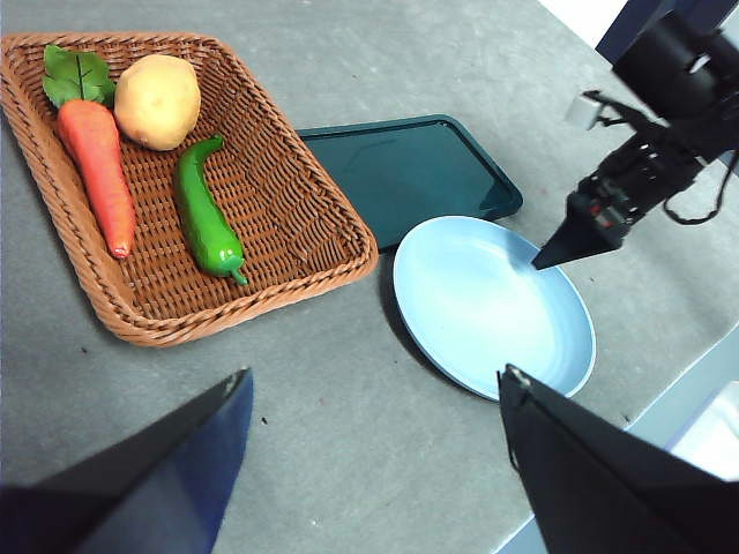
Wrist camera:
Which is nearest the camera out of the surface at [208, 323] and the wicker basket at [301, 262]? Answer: The surface at [208, 323]
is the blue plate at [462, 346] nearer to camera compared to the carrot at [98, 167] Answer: No
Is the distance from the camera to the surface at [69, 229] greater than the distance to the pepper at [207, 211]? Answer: No
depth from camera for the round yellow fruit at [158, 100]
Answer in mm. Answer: 410 millimeters
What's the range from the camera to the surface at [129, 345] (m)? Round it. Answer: 0.35 meters
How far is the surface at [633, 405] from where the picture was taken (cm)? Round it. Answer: 49 centimeters
